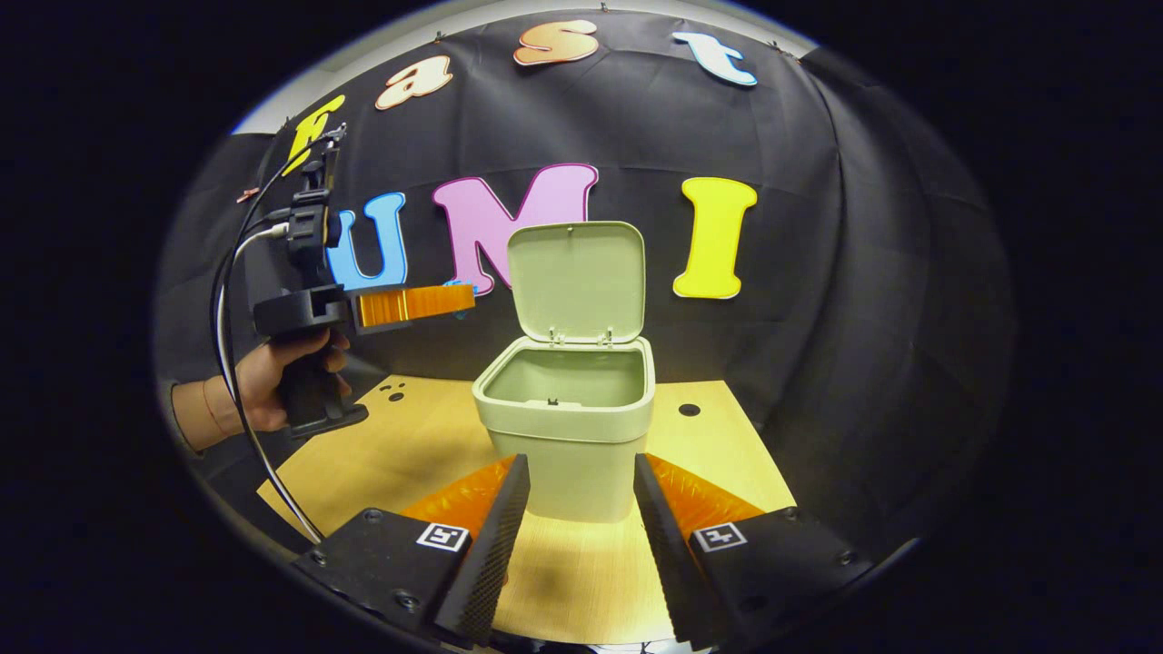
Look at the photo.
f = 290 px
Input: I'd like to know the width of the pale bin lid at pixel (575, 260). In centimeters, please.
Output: 19.1 cm
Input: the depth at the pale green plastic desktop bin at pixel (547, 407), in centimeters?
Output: 26.7 cm
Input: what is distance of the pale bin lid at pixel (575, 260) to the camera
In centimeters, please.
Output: 38.3 cm
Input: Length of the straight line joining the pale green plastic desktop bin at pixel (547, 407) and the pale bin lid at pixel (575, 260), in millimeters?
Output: 226 mm
